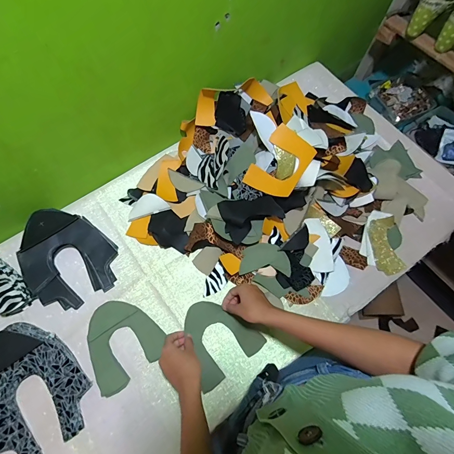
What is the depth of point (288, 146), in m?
0.653
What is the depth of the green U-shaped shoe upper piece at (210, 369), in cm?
61.0
